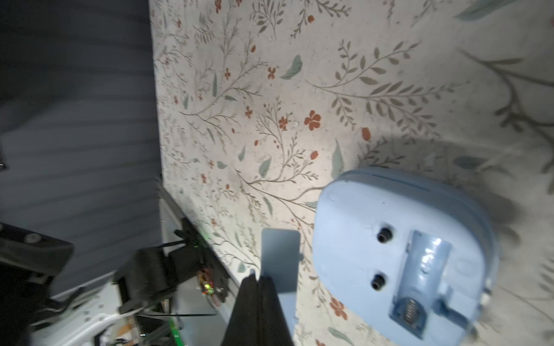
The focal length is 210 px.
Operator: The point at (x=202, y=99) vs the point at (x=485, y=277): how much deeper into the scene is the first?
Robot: 229 millimeters
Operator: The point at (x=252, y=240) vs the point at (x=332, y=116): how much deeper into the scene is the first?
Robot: 129 millimeters
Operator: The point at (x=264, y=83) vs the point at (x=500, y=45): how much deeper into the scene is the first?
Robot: 116 millimeters
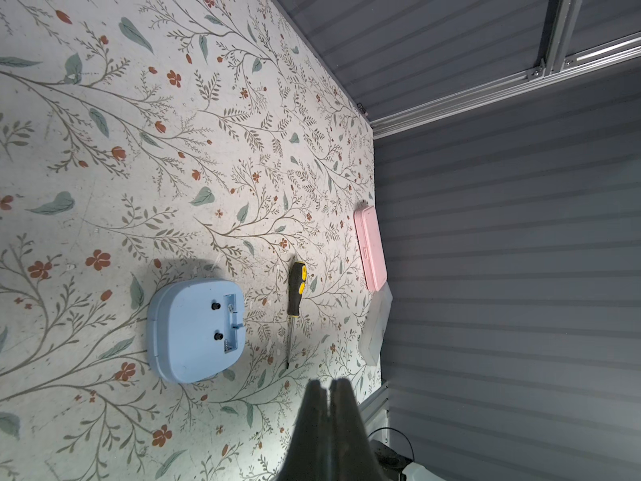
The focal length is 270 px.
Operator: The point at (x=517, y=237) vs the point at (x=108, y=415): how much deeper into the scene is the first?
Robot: 401 millimeters
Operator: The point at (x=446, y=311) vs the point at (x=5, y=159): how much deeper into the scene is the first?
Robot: 501 millimeters
